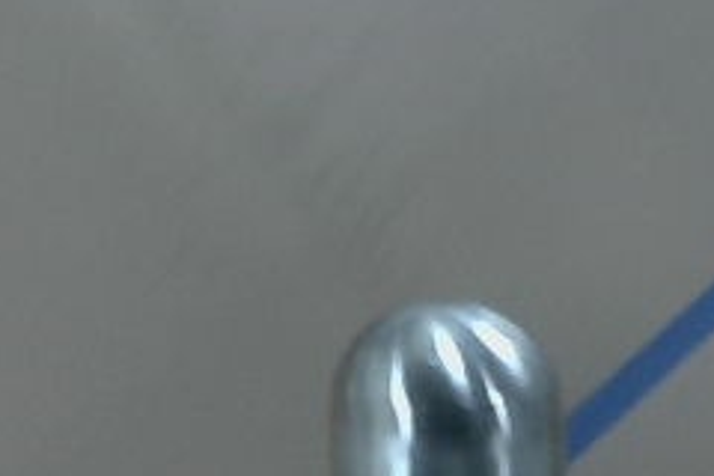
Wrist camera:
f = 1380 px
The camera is 37 cm above the table.
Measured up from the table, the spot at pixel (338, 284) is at 0 cm.
